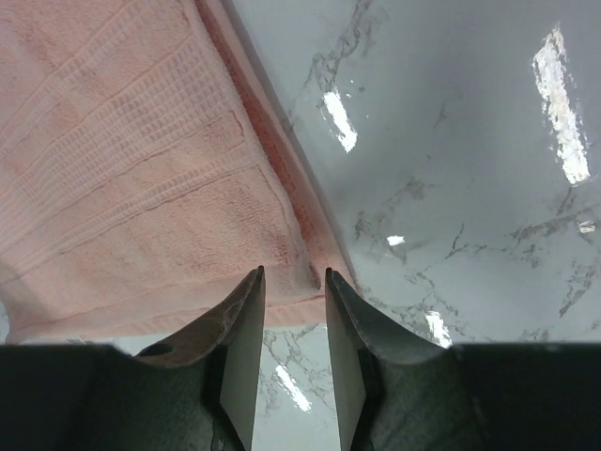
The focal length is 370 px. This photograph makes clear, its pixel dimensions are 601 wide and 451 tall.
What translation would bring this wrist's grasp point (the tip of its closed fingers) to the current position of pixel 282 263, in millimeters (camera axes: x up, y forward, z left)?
(3, 26, 6)

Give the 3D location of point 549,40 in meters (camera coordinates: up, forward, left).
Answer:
(0.052, 0.101, -0.070)

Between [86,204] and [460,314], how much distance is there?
8.00 inches

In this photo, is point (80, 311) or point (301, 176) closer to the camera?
point (301, 176)

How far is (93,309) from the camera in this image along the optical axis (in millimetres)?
268

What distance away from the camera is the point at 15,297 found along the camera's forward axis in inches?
12.43

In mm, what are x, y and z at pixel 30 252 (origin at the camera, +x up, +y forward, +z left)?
(-19, 263, 195)

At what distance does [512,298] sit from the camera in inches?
5.69

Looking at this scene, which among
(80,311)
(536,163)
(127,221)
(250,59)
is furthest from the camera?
(80,311)

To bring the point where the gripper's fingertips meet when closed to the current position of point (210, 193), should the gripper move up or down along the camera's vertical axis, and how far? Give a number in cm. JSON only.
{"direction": "up", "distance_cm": 3.6}

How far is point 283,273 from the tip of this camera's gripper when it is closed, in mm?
30

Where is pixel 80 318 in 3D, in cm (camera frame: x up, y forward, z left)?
(-7.1, 28.2, 16.9)

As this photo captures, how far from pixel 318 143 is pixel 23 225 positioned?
0.225 m

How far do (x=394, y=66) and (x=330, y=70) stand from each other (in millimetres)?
22

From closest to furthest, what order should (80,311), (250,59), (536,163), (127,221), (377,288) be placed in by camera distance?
(536,163) < (250,59) < (377,288) < (127,221) < (80,311)

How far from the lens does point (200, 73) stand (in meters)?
0.141

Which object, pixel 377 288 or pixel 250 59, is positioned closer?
pixel 250 59

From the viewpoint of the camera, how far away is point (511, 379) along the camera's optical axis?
32 mm

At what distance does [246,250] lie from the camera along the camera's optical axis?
0.588ft

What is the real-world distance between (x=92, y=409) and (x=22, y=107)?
21.2cm

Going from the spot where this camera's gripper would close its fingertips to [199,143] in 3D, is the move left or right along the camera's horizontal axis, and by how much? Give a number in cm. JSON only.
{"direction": "left", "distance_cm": 4.0}

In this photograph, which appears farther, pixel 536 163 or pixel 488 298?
pixel 488 298

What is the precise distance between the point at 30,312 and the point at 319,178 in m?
0.307

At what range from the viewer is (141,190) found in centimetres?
18.6

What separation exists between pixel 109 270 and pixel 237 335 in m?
0.184

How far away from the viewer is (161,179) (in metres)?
0.176

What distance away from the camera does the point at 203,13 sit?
134 mm
